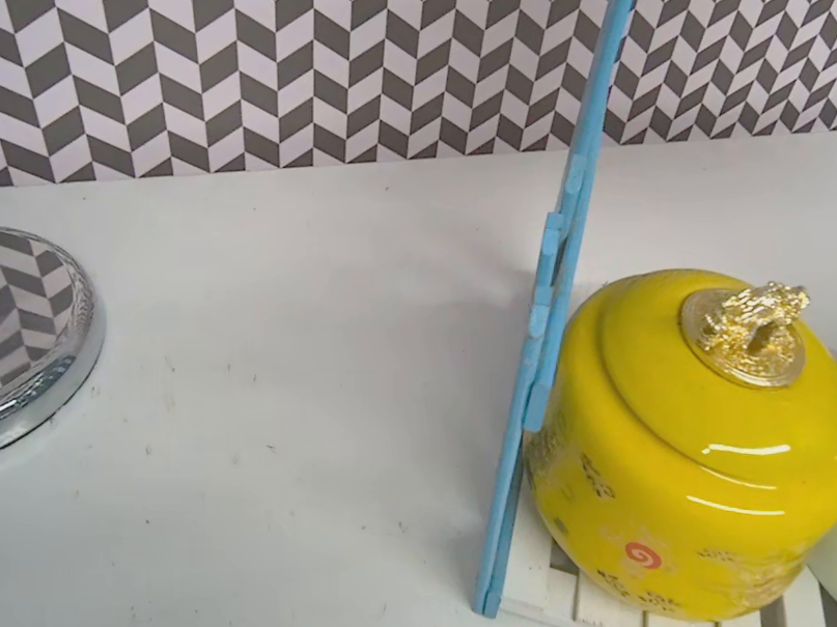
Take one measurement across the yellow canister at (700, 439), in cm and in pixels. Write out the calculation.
Physical size ≈ 13.3 cm
Edge pixels: (643, 605), (754, 287)
Size in pixels = √((754 - 643)² + (605 - 287)²) = 337 px
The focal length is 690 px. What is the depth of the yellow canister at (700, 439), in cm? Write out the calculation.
Distance = focal length · physical size / size in pixels = 690 · 13.3 / 337 = 27.2 cm
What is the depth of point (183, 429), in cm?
35.3
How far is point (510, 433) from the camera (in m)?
0.265
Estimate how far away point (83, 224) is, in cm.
44.6
